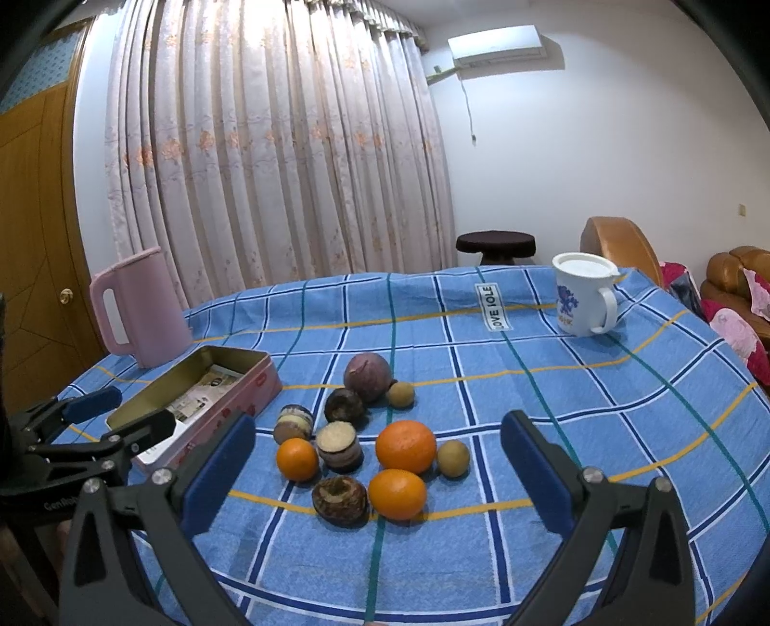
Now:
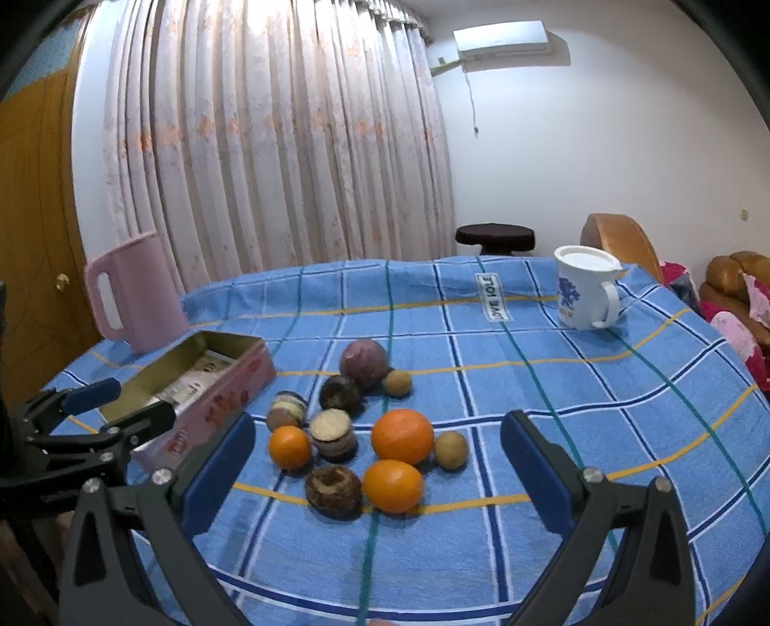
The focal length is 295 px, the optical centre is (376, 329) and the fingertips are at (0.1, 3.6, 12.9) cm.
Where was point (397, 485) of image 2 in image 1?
[401, 493]
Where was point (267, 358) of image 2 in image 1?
[273, 372]
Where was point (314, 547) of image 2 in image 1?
[322, 554]
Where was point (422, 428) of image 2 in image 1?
[424, 438]
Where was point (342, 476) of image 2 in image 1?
[348, 485]
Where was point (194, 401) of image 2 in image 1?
[201, 416]
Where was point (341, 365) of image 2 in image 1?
[345, 378]
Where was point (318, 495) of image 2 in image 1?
[325, 504]
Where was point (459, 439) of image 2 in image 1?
[461, 448]
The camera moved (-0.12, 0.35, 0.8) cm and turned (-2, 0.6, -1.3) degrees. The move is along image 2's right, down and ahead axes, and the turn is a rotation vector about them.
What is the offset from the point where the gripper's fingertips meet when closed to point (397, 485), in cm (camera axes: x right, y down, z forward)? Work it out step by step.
In image 1: (401, 493)
Lens distortion: too large to triangulate
Estimated depth ≈ 16.2 cm
Right of the camera ≈ 1.3 cm
Down from the camera ≈ 9.5 cm
From the fingertips = (right, down, depth) - fingertips = (1.3, 9.5, 16.2) - (0.1, 3.6, 12.9) = (1.2, 5.9, 3.3) cm
Between the fingers? no
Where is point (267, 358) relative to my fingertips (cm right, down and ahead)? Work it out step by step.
In image 1: (273, 372)
Lens distortion: small
Without the rotation = (273, 372) rotated by (2, -0.6, 1.3) degrees = (269, 359)
Shift in x = 269 - 267 = 2 px, too small to triangulate
Estimated depth ≈ 32.1 cm
Right of the camera ≈ -12.4 cm
Down from the camera ≈ 3.2 cm
From the fingertips = (right, down, depth) - fingertips = (-12.4, 3.2, 32.1) - (0.1, 3.6, 12.9) = (-12.5, -0.4, 19.2) cm
Between the fingers? no
